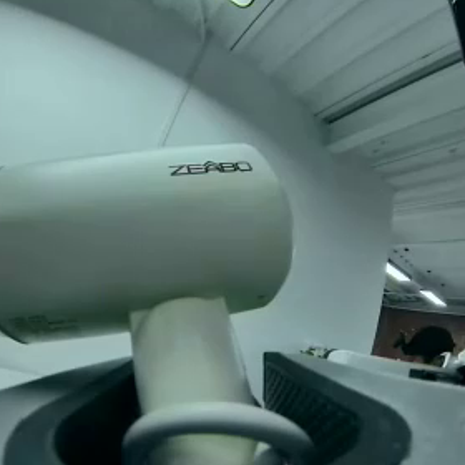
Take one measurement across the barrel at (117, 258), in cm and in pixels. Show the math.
Real size ≈ 7.3 cm
Edge pixels: (106, 156), (126, 328)
Apparent size = √((126 − 106)² + (328 − 156)²) = 173 px
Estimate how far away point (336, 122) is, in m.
1.429
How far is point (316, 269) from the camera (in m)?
1.328
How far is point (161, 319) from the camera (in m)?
0.092
